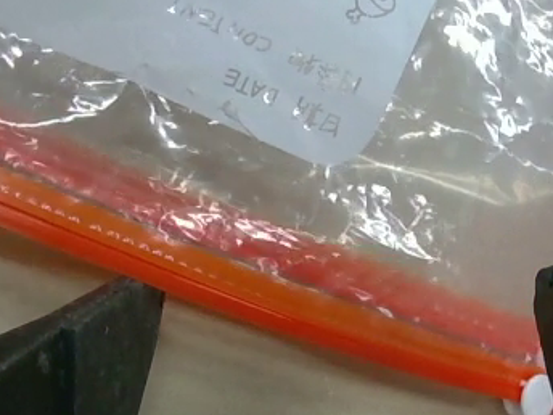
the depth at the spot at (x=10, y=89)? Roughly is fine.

16 centimetres

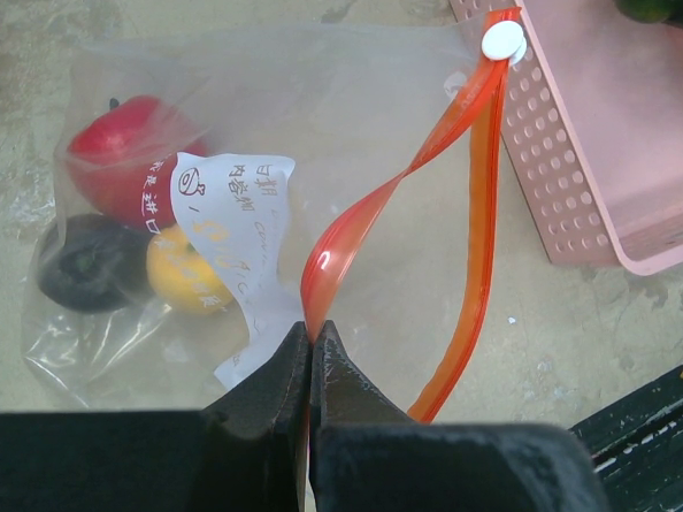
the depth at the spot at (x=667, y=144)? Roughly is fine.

39 centimetres

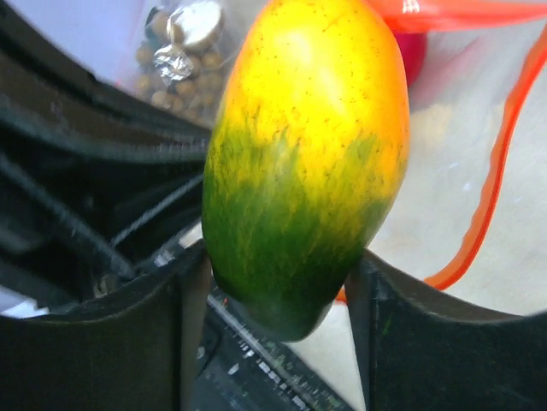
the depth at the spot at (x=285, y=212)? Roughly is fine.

10 centimetres

